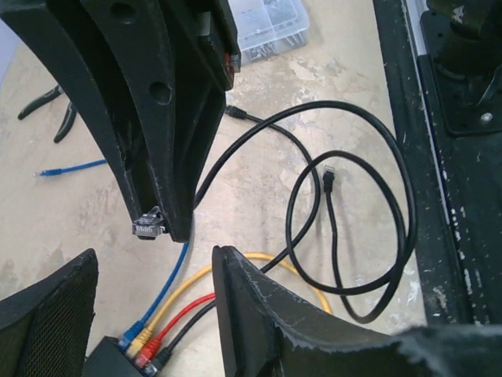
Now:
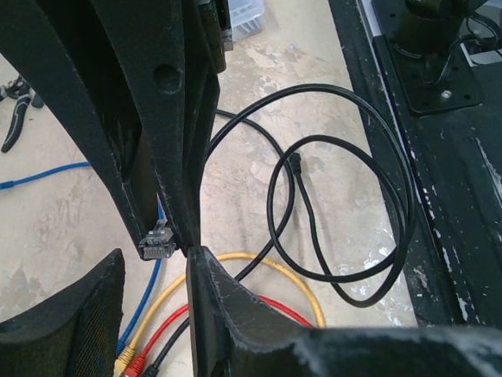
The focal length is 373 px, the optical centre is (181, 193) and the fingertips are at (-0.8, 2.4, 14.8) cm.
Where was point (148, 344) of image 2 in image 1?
[165, 328]
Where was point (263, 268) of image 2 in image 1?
[281, 270]
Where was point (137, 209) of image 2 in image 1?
[136, 194]
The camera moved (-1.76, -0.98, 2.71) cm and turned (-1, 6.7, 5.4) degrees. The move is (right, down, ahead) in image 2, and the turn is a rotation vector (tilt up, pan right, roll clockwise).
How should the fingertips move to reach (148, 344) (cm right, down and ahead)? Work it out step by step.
In image 1: (165, 328)
Lens distortion: small
Without the rotation = (165, 328) rotated by (1, -6.7, -5.4) degrees = (134, 325)
Disparity in y = 325 - 344 = -19 px
Pixels from centre = 325 - 193 = 132 px
Depth = (focal length · move down - pixels from centre · move ahead) / disparity = (373 · (-0.98) - 132 · 2.71) / (-19) = (-365.54 - 357.72) / (-19) = -723.26 / (-19) = 38.1 cm
Right of the camera = (x - centre x) · depth / focal length = (148 - 181) · 38.1 / 373 = -3.4 cm
Down from the camera = (y - centre y) · depth / focal length = (344 - 193) · 38.1 / 373 = 15.4 cm
Offset = (right, down, depth) - fingertips = (-3.4, 15.4, 38.1) - (-0.8, 2.4, 14.8) = (-2.6, 13.0, 23.3) cm
Between the fingers? no
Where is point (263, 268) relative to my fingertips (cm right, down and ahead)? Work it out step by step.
In image 1: (281, 270)
Lens distortion: small
Without the rotation = (281, 270) rotated by (1, -6.7, -5.4) degrees = (242, 254)
Disparity in x = 242 - 263 = -21 px
Pixels from centre = 242 - 181 = 61 px
Depth = (focal length · move right - pixels from centre · move ahead) / disparity = (373 · (-1.76) - 61 · 2.71) / (-21) = (-656.48 - 165.31) / (-21) = -821.79 / (-21) = 39.1 cm
Right of the camera = (x - centre x) · depth / focal length = (263 - 181) · 39.1 / 373 = 8.6 cm
Down from the camera = (y - centre y) · depth / focal length = (268 - 193) · 39.1 / 373 = 7.9 cm
Offset = (right, down, depth) - fingertips = (8.6, 7.9, 39.1) - (-0.8, 2.4, 14.8) = (9.4, 5.5, 24.3) cm
Between the fingers? no
